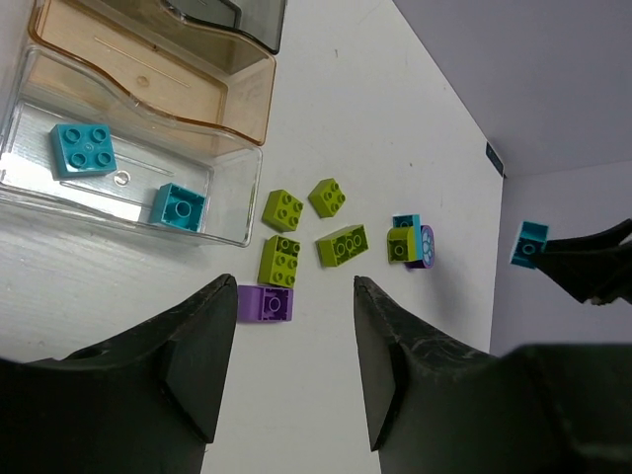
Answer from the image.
Which edge of the teal-blue lego at (82,147), left or right as the camera sees it, should a person grab to hold it at the end farthest from the gripper? Left
Tearing strips off a print of this image starting at its top, which of the teal-blue lego at (82,147) or the purple lego at (262,303) is torn away first? The teal-blue lego
Which direction would be a mistaken instruction for sliding from the purple lego at (262,303) over to the teal-blue lego at (82,147) in this image, right or left? Right
